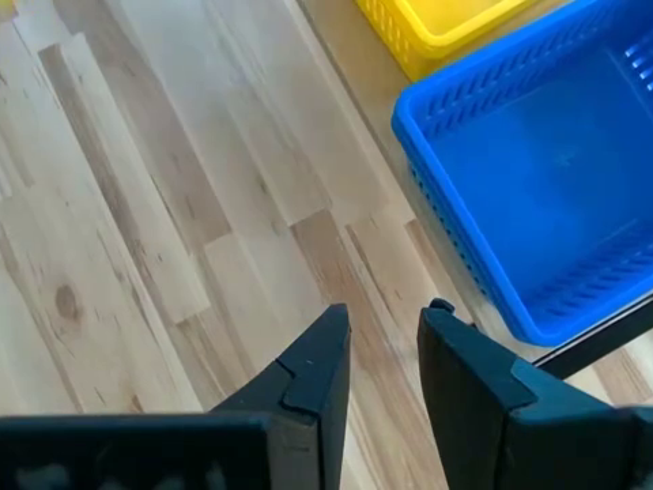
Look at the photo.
range delta the spot at pixel x=455, y=264 minus the spot at pixel x=533, y=105: 14 cm
the spot at pixel x=442, y=354 z-depth: 8 cm
depth order the spot at pixel x=55, y=456 vs the spot at pixel x=467, y=321 - farther: the spot at pixel x=467, y=321
the spot at pixel x=151, y=343 range from camera: 37 cm
sensor-to-spot at pixel x=304, y=286 distance: 38 cm
Euclidean distance the spot at pixel x=151, y=343 to the spot at pixel x=304, y=286: 14 cm
